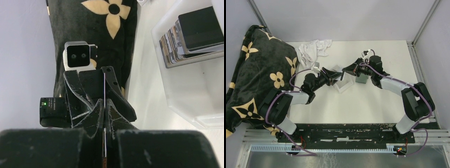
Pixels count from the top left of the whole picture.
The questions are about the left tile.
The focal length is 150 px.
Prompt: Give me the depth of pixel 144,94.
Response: About 46.2 cm.

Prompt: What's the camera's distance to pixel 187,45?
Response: I'd estimate 20.1 cm.

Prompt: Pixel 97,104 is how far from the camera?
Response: Depth: 12.3 cm.

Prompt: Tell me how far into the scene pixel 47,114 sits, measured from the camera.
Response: About 29.2 cm.

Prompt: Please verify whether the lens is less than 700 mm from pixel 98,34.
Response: yes

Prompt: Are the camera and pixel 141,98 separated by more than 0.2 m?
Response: yes

